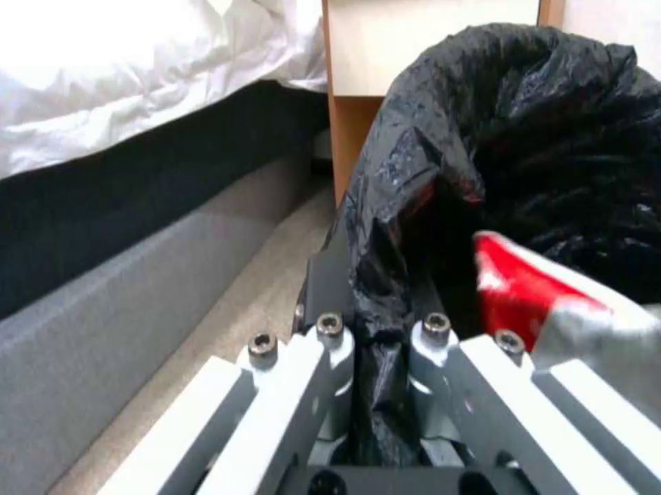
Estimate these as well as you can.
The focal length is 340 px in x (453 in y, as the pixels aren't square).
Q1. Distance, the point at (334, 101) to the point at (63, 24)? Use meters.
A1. 0.471 m.

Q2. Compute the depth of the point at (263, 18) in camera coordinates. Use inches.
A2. 21.6 in.

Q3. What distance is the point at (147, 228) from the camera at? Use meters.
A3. 0.531 m.

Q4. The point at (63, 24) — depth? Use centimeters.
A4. 36.1 cm.

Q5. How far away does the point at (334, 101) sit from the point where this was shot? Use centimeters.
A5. 72.1 cm.

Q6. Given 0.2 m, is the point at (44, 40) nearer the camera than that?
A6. No.

